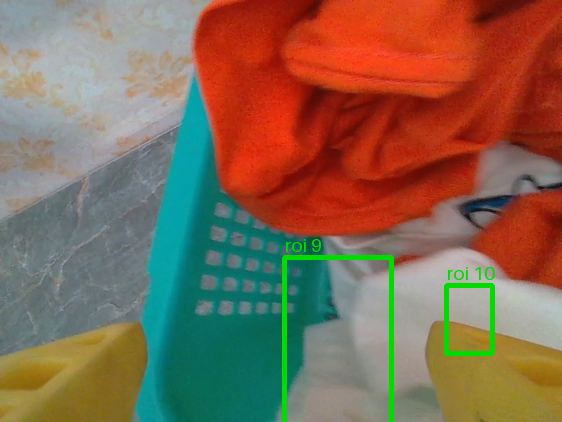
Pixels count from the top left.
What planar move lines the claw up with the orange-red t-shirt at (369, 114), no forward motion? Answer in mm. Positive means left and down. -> (-36, -44)
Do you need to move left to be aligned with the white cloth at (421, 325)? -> no
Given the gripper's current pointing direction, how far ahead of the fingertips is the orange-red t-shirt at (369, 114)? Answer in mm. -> 80
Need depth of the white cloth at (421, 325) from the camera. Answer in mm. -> 125
